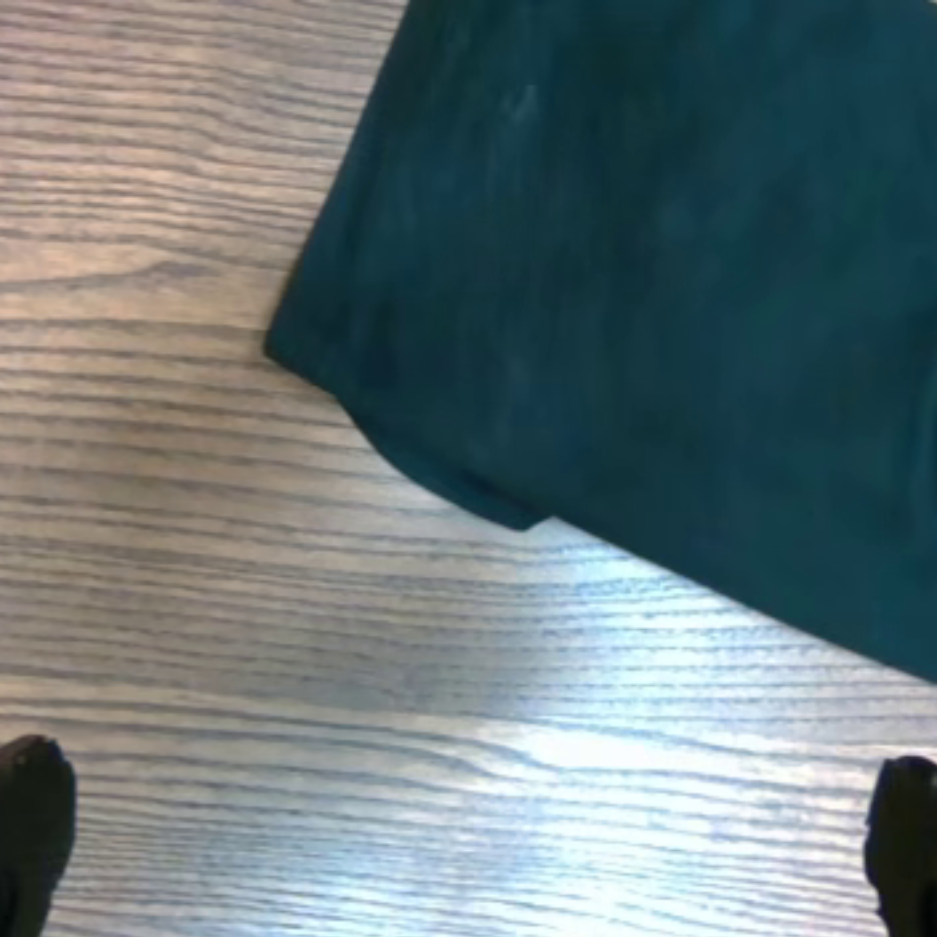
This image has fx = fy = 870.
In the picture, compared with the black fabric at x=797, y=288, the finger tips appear lower.
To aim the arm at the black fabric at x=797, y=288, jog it 9 centimeters to the right and 1 centimeter up.
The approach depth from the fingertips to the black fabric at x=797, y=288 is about 18 centimeters.
